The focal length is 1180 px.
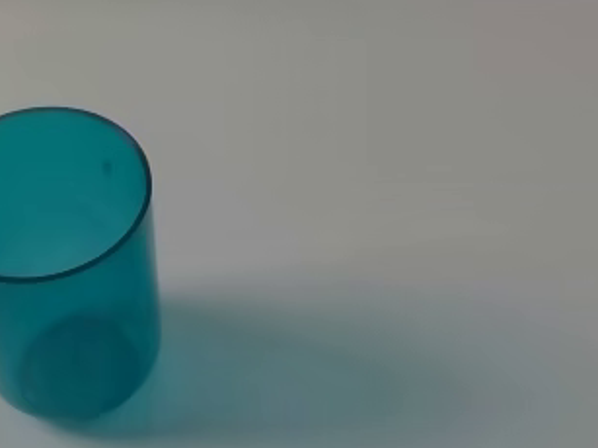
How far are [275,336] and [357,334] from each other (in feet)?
0.095

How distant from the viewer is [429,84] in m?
0.509

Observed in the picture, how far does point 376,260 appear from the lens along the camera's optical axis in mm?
449

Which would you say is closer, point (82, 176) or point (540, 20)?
point (82, 176)

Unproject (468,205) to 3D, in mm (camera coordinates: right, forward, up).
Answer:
(66, 468, 7)

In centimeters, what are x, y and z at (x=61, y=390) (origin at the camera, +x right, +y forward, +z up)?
(-7.5, 37.7, -5.3)

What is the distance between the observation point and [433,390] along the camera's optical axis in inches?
16.32

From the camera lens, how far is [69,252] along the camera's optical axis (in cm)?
41.1

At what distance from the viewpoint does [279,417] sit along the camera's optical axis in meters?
0.405

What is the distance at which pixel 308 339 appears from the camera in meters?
0.425

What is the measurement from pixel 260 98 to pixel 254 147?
0.093ft

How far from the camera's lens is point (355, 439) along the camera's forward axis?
402 mm

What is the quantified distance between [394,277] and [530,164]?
0.269 ft

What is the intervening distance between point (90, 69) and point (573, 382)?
0.777 ft

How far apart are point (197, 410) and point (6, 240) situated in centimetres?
8.6

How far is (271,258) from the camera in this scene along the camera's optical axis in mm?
447

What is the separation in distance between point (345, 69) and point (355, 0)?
0.046 m

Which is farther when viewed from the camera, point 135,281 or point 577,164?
point 577,164

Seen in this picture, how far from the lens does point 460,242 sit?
0.456m

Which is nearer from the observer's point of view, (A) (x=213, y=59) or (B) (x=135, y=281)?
(B) (x=135, y=281)

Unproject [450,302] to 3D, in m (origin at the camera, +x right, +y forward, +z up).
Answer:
(0.055, 0.438, -0.028)
